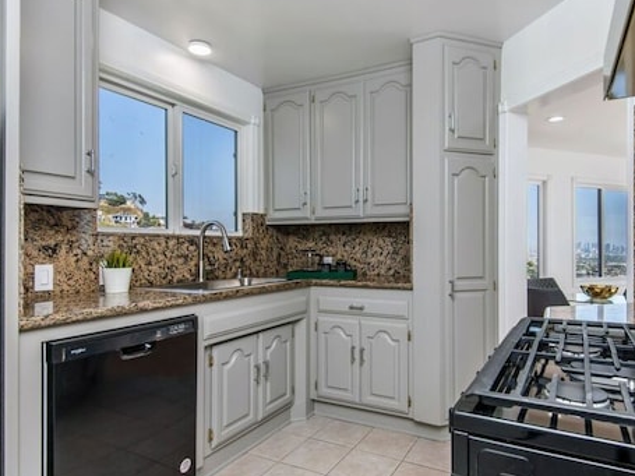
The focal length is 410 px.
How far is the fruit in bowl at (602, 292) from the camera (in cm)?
277.9
